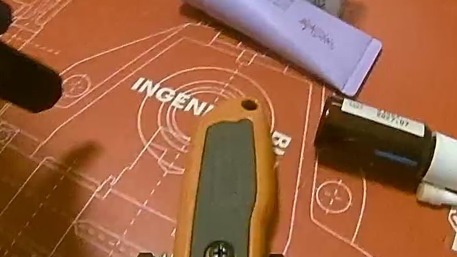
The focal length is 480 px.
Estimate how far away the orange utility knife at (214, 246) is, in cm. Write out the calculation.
Real span ≈ 2.9 cm
Edge pixels: (174, 244), (269, 251)
Span in the image = √((269 − 174)² + (251 − 244)²) = 95 px
Depth = focal length × real span / span in the image = 480 × 2.9 / 95 = 14.7 cm
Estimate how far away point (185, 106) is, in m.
0.217
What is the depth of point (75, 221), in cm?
18.6
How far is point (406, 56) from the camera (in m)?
0.232
